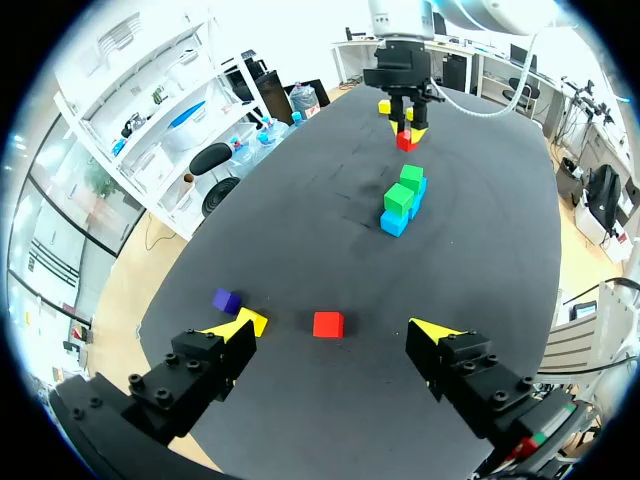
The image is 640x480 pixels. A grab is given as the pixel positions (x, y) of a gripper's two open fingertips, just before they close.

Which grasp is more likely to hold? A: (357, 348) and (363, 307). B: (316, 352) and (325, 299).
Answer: B

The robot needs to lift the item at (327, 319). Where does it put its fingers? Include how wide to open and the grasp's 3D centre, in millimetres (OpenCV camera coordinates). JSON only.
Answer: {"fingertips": [[311, 326], [351, 326]], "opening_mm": 52, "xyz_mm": [1, 103, 250]}

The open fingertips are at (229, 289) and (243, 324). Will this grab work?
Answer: No

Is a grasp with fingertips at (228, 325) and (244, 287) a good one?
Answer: Yes

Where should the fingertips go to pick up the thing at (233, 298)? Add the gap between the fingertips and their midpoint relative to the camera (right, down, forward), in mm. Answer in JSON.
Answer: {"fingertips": [[223, 316], [232, 287]], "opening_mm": 51, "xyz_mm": [-164, 93, 301]}

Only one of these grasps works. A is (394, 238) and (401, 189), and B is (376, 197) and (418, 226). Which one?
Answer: B

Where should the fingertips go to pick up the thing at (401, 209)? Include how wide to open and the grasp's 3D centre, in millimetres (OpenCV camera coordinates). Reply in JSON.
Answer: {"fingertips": [[380, 203], [413, 220]], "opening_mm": 54, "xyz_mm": [94, -47, 284]}

